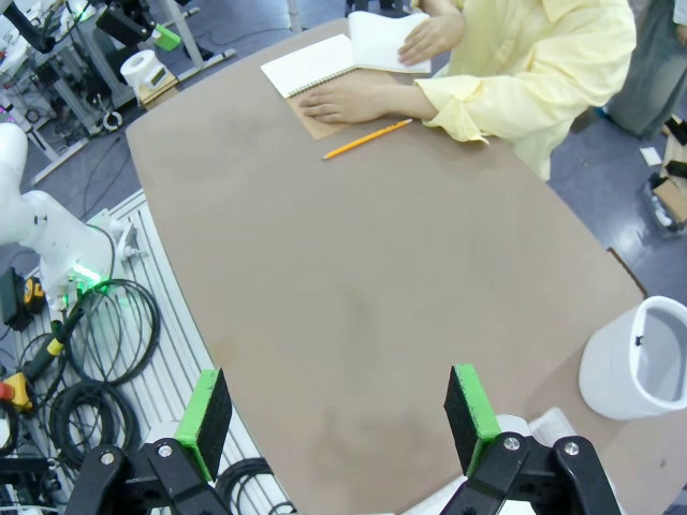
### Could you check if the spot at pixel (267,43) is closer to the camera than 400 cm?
yes

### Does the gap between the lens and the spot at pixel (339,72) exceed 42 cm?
yes

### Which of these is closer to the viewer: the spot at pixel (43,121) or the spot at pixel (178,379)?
the spot at pixel (178,379)

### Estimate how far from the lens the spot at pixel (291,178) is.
about 64.0 cm

